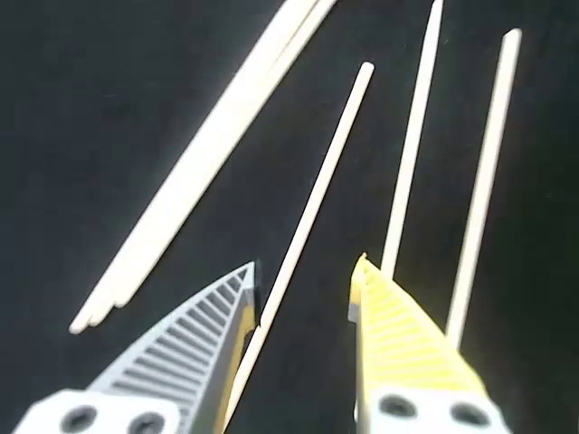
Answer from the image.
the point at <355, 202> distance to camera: 18 cm.
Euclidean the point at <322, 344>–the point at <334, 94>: 11 cm.
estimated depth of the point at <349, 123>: 18 cm.
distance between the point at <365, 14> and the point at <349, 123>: 5 cm.
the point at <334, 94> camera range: 18 cm.
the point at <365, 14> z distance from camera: 18 cm.
